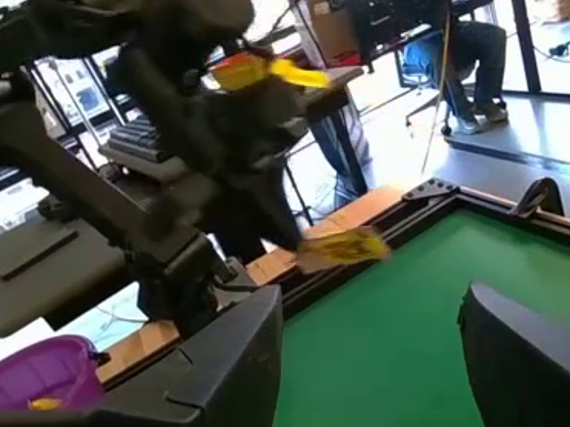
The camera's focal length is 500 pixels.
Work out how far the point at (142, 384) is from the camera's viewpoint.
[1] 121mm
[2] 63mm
[2] 63mm
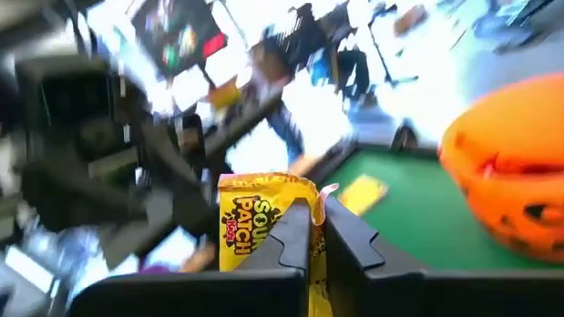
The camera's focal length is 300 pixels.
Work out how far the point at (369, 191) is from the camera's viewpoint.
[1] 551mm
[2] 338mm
[1] 551mm
